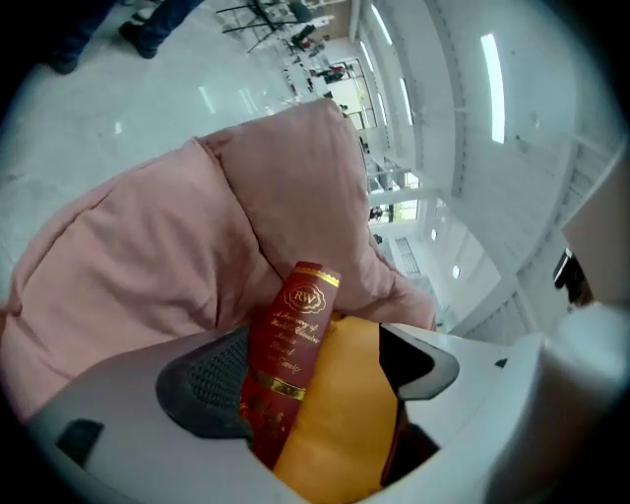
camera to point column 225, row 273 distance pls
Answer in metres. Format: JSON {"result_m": 0.137}
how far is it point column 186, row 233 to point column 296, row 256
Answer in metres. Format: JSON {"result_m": 0.118}
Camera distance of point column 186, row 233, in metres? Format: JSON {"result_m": 0.097}
